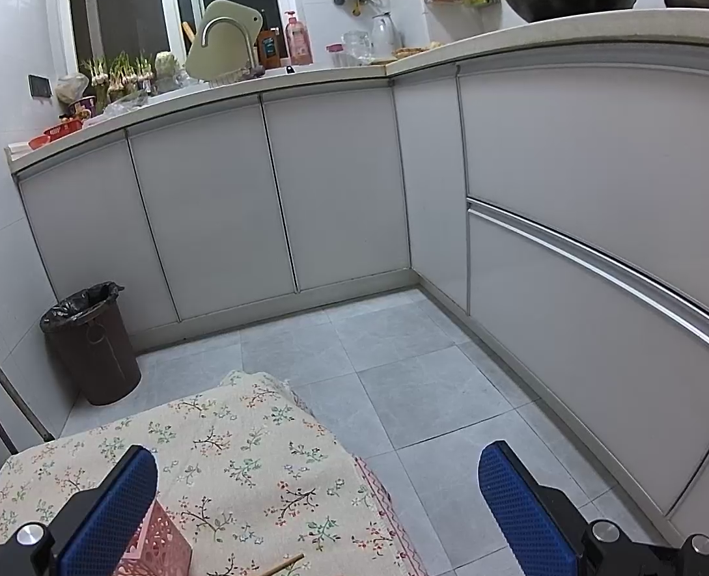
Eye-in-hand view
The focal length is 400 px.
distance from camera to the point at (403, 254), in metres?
~1.392 metres.
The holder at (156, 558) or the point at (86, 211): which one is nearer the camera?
The holder at (156, 558).
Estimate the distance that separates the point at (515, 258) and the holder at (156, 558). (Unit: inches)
~31.8 inches.
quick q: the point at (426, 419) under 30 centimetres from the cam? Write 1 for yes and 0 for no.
0
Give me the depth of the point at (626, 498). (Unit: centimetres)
~55.7 centimetres.
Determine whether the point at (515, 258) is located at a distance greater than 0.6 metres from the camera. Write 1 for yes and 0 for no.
1
